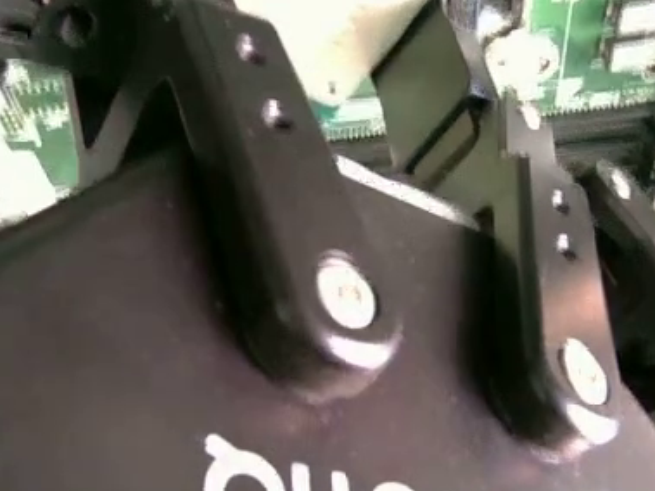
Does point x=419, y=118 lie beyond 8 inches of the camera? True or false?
False.
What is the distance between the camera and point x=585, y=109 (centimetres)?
Its depth is about 20 centimetres.
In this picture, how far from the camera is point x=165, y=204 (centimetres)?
Somewhere near 8 centimetres.
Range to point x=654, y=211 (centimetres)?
It's about 13 centimetres away.
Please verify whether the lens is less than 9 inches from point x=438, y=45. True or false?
True.
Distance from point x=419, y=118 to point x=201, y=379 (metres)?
Roughly 0.10 metres in a straight line.
